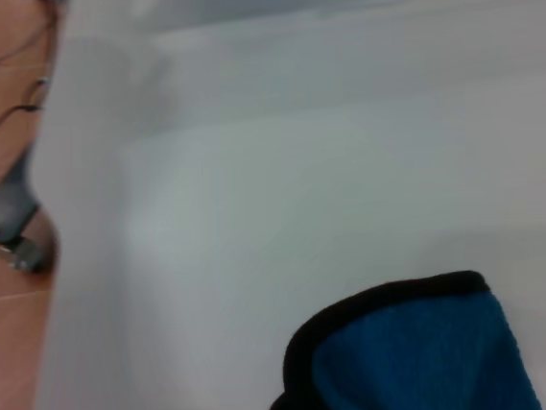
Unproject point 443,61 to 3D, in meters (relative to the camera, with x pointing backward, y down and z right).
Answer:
(-0.354, -0.087, 0.104)

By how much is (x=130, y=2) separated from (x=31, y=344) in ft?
2.814

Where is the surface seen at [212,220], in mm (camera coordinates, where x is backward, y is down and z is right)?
(-310, 8, -32)

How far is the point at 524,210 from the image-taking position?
286 mm

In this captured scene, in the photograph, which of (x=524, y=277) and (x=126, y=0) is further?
(x=126, y=0)

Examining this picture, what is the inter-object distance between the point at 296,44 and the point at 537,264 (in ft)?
0.661

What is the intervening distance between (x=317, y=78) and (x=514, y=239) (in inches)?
6.03

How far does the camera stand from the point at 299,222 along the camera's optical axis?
29.9 centimetres

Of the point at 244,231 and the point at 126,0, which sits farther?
the point at 126,0

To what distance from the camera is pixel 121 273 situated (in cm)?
30.2

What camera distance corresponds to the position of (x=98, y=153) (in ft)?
1.140

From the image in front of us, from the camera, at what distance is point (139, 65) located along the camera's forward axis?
38.1cm

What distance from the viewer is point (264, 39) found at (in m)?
0.381

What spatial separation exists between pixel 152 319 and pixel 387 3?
0.831 ft

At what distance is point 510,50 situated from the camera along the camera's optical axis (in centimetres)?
35.2

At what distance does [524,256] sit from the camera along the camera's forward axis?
272mm

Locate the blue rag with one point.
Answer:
[424,368]

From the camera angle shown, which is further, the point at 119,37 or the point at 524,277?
the point at 119,37
